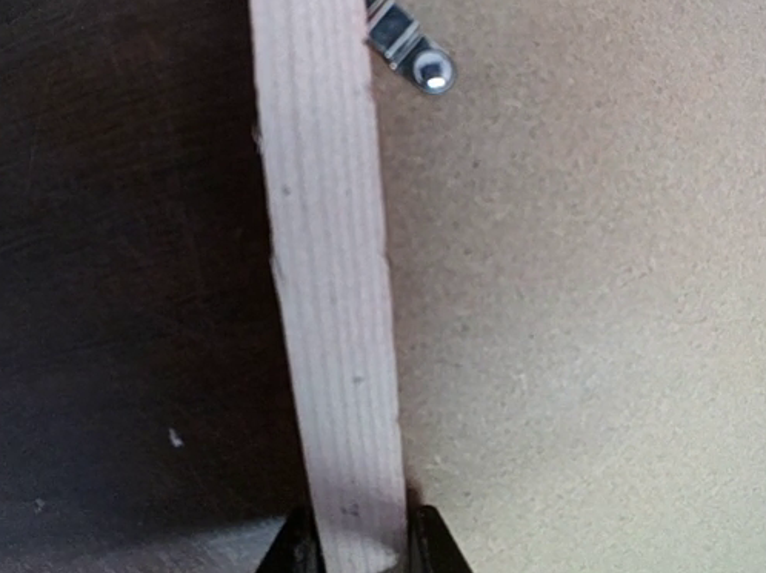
Q: Along the gripper frame's vertical axis, how far is the small metal clip @ (396, 37) from where the gripper points in millimeters? Reply in plain English.
A: Estimate: 88mm up.
Q: What's the forward offset of the small metal clip @ (396, 37) from the fingertips along the tool axis in millimeters? Reply in plain English.
A: Around 24mm forward.
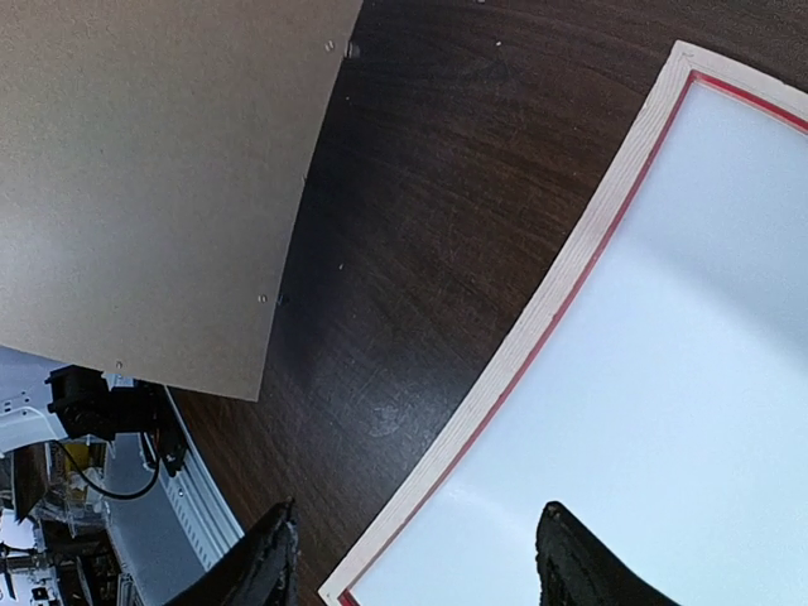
Q: What's the forward offset of the board @ (640, 398) from the fingertips along the tool axis in millimeters? Reply in plain English.
A: Around 86mm forward.
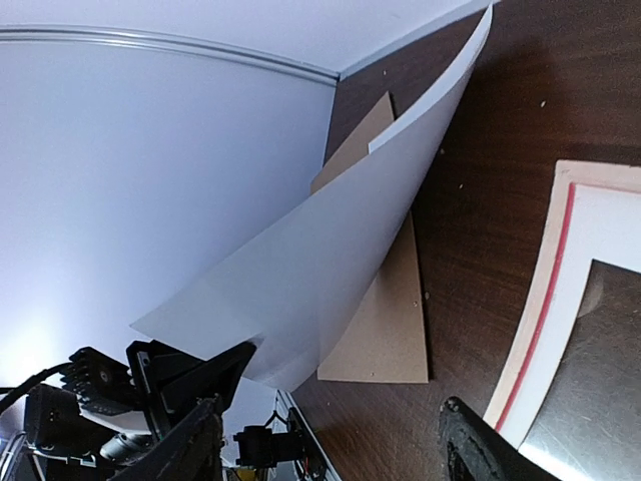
Q: What's the forward offset of the plain white sheet @ (287, 293) from the fingertips along the tool axis in millimeters? Reply in plain English.
A: Around 121mm forward.
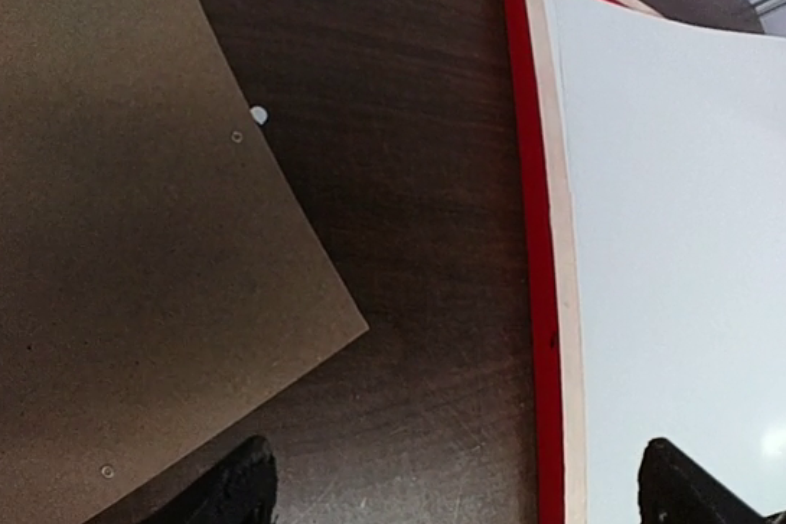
Q: What's the forward offset of the plain brown backing board @ (160, 286) from the fingertips along the tool axis in millimeters? Reply in plain English.
A: Around 61mm forward.
